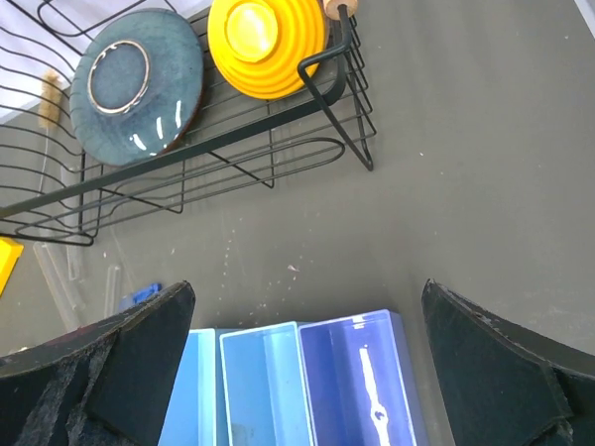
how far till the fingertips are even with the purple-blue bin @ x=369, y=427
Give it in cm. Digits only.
1.0
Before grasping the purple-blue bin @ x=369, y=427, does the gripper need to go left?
no
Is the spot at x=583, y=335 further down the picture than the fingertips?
yes
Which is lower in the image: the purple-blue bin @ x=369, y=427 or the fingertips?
the purple-blue bin @ x=369, y=427
